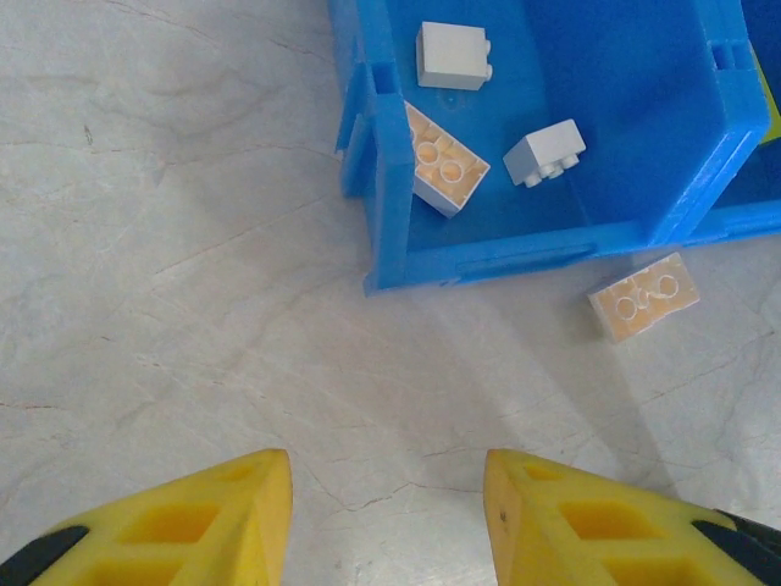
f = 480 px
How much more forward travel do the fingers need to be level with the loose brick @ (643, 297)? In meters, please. roughly 0.179 meters
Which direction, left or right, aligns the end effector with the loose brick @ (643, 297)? right
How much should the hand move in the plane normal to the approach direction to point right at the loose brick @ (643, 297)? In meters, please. right by 0.151 meters and down by 0.050 meters
